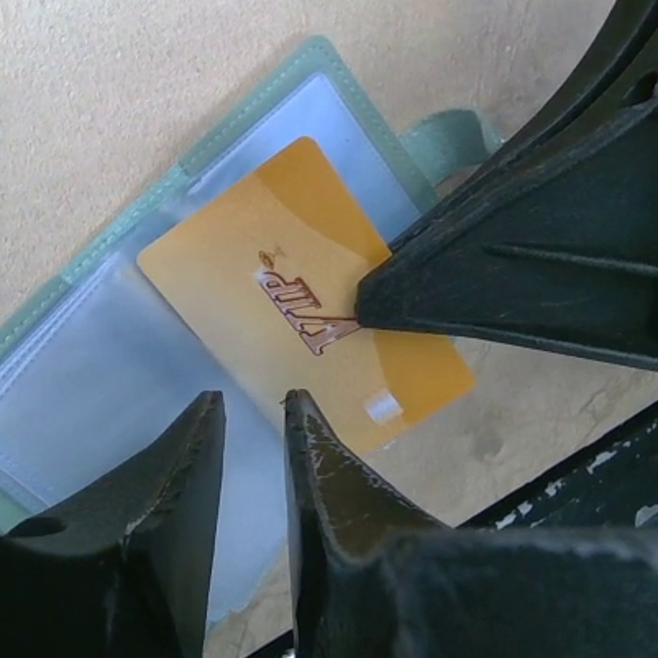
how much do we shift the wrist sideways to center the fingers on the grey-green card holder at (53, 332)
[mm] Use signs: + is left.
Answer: +52
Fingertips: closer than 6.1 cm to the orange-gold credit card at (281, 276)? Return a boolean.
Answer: true
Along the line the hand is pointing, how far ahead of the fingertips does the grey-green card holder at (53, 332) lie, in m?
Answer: 0.022
